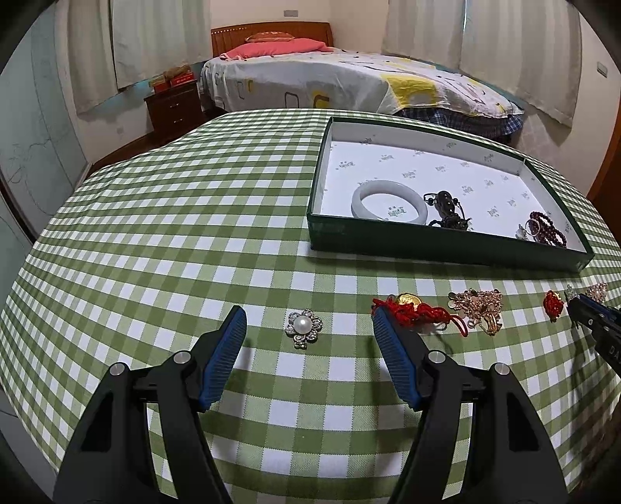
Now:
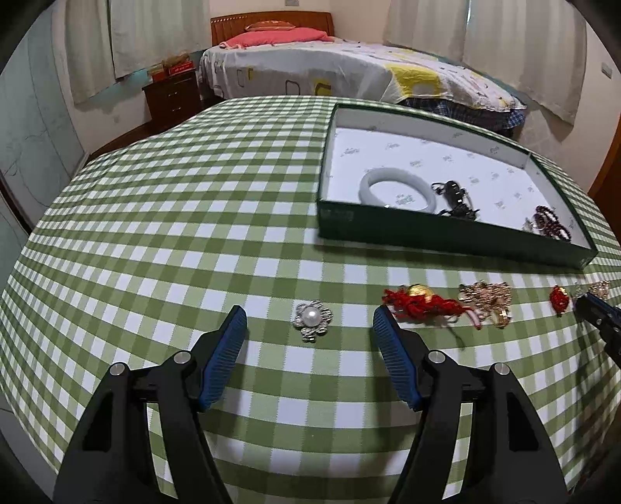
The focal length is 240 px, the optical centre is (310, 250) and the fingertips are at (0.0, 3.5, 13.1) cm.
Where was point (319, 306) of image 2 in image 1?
[310, 315]
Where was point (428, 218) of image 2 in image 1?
[419, 230]
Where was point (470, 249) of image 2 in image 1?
[462, 257]
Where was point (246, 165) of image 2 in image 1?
[244, 179]
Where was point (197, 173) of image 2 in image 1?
[197, 187]
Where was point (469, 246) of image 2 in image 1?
[460, 255]
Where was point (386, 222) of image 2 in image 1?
[376, 234]
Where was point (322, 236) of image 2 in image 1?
[315, 248]
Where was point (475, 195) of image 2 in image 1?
[467, 204]
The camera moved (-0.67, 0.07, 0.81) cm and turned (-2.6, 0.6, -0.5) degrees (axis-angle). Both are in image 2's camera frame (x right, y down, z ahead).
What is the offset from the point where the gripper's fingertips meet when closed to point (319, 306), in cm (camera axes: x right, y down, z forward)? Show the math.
Same point in image 1: (310, 315)
Lens distortion: too large to triangulate
Depth by eye ≈ 13.4 cm
Right of the camera = (x − centre x) × depth / focal length = (319 − 310) × 13.4 / 240 = 0.5 cm
Down from the camera = (y − centre y) × depth / focal length = (306 − 250) × 13.4 / 240 = 3.1 cm
Offset = (right, down, depth) − fingertips = (0.5, 3.1, 13.4) − (0.0, 3.5, 13.1) = (0.5, -0.4, 0.3) cm
If I closed now, would that point be between the fingertips? yes
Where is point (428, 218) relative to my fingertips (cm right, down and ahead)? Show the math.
Same point in image 1: (419, 230)
Lens distortion: too large to triangulate
Depth by eye ≈ 13.6 cm
Right of the camera ≈ 7.3 cm
Down from the camera ≈ -2.0 cm
Offset = (right, down, depth) − fingertips = (7.3, -2.0, 13.6) − (0.0, 3.5, 13.1) = (7.3, -5.5, 0.5) cm
If I closed now, would that point be between the fingertips? no
